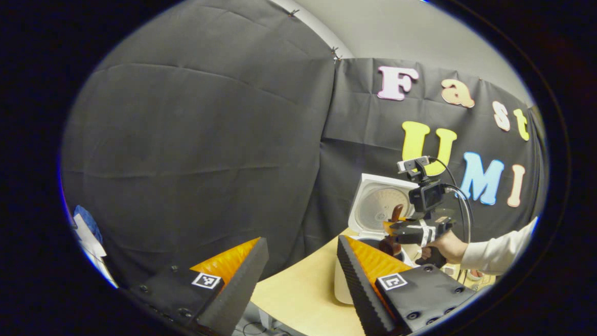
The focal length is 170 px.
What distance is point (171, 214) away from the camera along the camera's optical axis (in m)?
0.441

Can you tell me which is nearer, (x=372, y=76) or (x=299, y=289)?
(x=299, y=289)

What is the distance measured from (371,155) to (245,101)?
79.7cm

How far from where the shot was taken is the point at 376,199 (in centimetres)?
52.3

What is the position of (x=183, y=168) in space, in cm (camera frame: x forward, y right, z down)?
(47.1, -40.6, 0.0)

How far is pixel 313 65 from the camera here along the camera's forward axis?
93.2 centimetres

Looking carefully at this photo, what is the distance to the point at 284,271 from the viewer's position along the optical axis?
1.590 ft

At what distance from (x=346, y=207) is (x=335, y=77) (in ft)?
3.807

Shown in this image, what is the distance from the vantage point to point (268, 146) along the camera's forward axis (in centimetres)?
78.3

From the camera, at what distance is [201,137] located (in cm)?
50.9

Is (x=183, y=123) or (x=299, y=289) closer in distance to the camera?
(x=299, y=289)

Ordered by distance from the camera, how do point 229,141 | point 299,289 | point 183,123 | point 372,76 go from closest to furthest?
point 299,289, point 183,123, point 229,141, point 372,76

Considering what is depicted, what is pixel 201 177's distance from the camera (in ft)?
1.758

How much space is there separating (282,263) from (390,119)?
1.376 meters

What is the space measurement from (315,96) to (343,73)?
0.439m

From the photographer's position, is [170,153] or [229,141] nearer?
[170,153]

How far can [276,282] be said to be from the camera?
41.7 centimetres

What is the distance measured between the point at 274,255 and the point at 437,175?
1.186 metres

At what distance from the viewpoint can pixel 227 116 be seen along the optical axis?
0.574 metres

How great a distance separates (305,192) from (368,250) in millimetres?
971

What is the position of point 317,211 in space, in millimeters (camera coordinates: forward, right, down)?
(1142, 138, 359)

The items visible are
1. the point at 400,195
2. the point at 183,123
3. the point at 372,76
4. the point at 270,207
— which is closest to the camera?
the point at 183,123

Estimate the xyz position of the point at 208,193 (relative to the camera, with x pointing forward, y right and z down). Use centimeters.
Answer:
(57.0, -35.6, 11.0)
